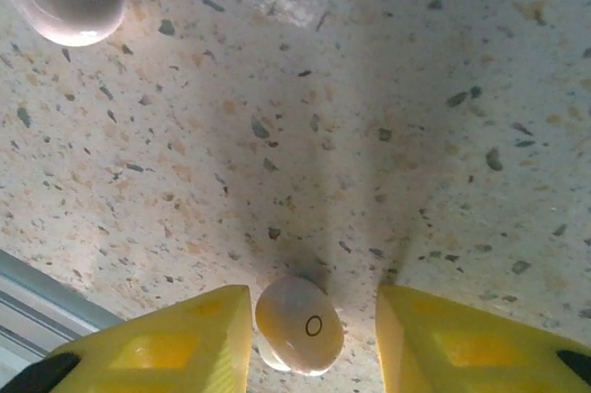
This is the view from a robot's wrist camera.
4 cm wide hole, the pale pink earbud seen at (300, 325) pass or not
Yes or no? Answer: yes
